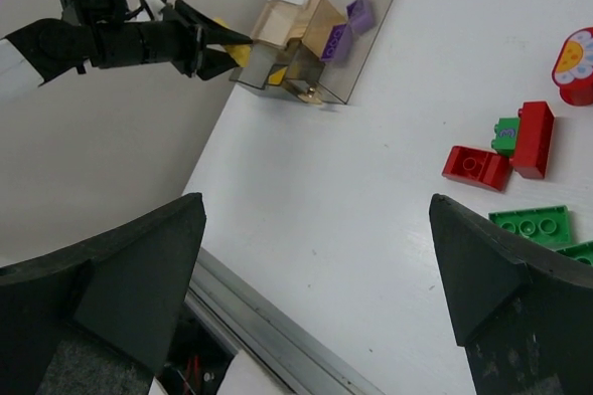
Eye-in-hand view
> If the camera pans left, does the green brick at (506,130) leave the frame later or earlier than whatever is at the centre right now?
earlier
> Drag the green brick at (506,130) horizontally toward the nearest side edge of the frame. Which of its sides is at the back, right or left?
left
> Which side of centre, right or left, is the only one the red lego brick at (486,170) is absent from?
left
